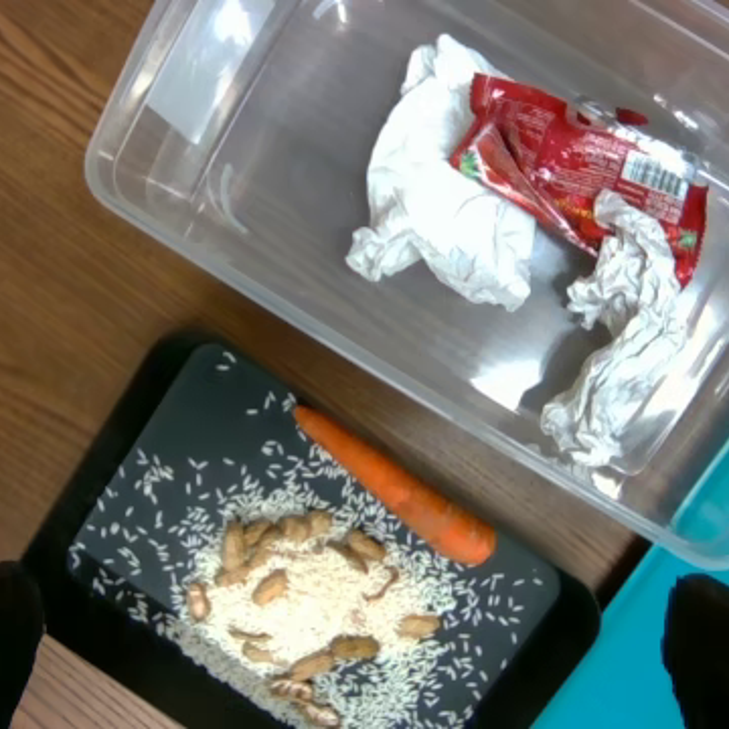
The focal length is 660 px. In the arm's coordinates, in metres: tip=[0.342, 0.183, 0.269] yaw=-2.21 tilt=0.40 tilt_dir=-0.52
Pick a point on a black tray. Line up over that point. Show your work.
Black tray: pixel (197, 377)
Going straight down, the gripper lands at: (378, 400)
Offset right in the picture: about -0.103 m
Offset up in the picture: about 0.012 m
Picture right, in the arm's axes = (cos(yaw), sin(yaw)) = (cos(-2.21), sin(-2.21)) = (-0.597, -0.803)
Picture up, in the arm's axes = (-sin(yaw), cos(yaw)) = (0.803, -0.597)
Move = offset right * picture right + offset up * picture up = -0.103 * (-0.597, -0.803) + 0.012 * (0.803, -0.597) = (0.071, 0.076) m
Goal = tip + move = (0.342, 0.183) + (0.071, 0.076) = (0.413, 0.259) m
Length of the move = sqrt(0.071^2 + 0.076^2) = 0.104 m
Lined up before the move (within 0.02 m)? 0.104 >= 0.02, so no
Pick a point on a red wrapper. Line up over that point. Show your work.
Red wrapper: pixel (551, 152)
Going straight down, the gripper lands at: (378, 400)
Offset right in the picture: about 0.082 m
Offset up in the picture: about 0.123 m
Picture right, in the arm's axes = (cos(yaw), sin(yaw)) = (cos(-2.21), sin(-2.21)) = (-0.597, -0.803)
Picture up, in the arm's axes = (-sin(yaw), cos(yaw)) = (0.803, -0.597)
Move = offset right * picture right + offset up * picture up = 0.082 * (-0.597, -0.803) + 0.123 * (0.803, -0.597) = (0.050, -0.139) m
Goal = tip + move = (0.342, 0.183) + (0.050, -0.139) = (0.392, 0.044) m
Length of the move = sqrt(0.050^2 + (-0.139)^2) = 0.148 m
Lined up before the move (within 0.02 m)? 0.148 >= 0.02, so no
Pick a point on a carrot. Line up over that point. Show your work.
Carrot: pixel (448, 527)
Going straight down, the gripper lands at: (378, 400)
Offset right in the picture: about 0.037 m
Offset up in the picture: about -0.063 m
Picture right, in the arm's axes = (cos(yaw), sin(yaw)) = (cos(-2.21), sin(-2.21)) = (-0.597, -0.803)
Picture up, in the arm's axes = (-sin(yaw), cos(yaw)) = (0.803, -0.597)
Move = offset right * picture right + offset up * picture up = 0.037 * (-0.597, -0.803) + (-0.063) * (0.803, -0.597) = (-0.073, 0.008) m
Goal = tip + move = (0.342, 0.183) + (-0.073, 0.008) = (0.269, 0.191) m
Length of the move = sqrt((-0.073)^2 + 0.008^2) = 0.073 m
Lined up before the move (within 0.02 m)? 0.073 >= 0.02, so no
